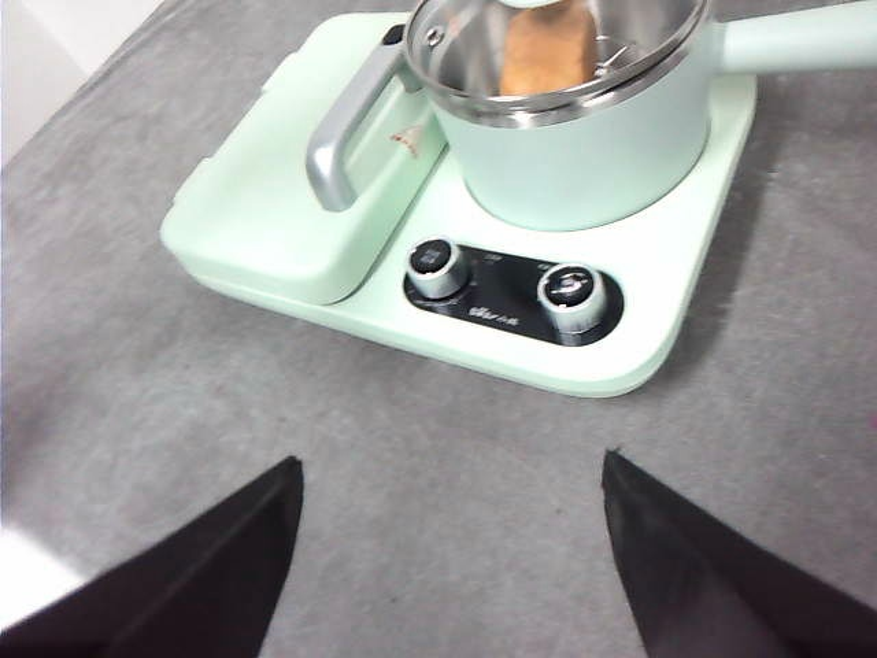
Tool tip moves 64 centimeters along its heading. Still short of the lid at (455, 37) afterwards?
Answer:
No.
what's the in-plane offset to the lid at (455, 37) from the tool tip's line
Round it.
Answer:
0 centimeters right / 10 centimeters up.
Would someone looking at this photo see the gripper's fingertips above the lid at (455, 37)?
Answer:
No.
